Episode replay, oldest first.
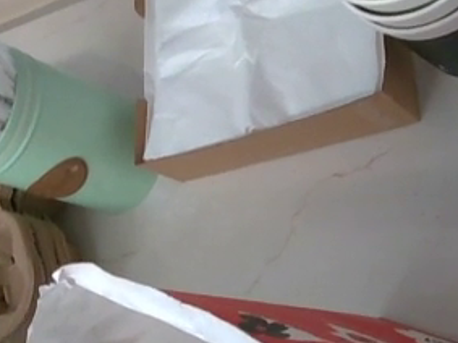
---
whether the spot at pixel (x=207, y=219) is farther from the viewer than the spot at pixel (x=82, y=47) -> No.
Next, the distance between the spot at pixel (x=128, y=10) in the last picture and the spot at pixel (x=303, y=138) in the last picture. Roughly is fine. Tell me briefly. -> They're about 286 millimeters apart.
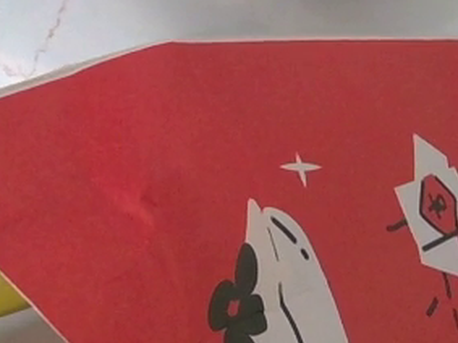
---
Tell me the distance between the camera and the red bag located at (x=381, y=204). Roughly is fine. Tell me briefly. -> The depth is 147 millimeters.
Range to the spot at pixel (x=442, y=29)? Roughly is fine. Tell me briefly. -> Roughly 362 millimeters from the viewpoint.
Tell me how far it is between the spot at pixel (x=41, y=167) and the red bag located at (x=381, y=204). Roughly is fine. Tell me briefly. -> I'd say 85 millimeters.
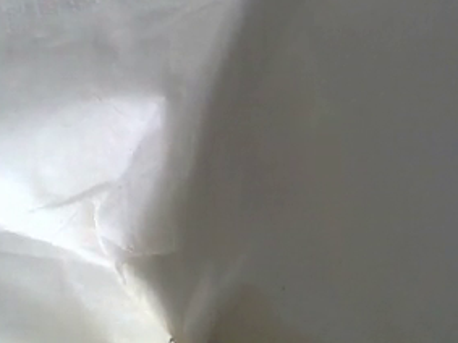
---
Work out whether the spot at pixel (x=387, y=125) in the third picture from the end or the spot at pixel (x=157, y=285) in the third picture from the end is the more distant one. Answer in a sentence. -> The spot at pixel (x=157, y=285) in the third picture from the end is the farther one.
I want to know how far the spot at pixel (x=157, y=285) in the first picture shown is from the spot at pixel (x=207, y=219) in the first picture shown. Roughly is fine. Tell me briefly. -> About 72 millimeters apart.
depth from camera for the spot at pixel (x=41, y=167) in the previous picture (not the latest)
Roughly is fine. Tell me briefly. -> 88 millimeters from the camera.
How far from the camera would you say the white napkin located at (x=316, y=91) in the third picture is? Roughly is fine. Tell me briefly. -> 124 millimeters, roughly.
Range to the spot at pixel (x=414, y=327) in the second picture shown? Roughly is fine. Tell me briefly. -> Somewhere near 136 millimeters.
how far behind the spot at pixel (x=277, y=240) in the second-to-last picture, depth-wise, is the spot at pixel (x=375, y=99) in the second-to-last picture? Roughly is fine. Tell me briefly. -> 49 millimeters, approximately.
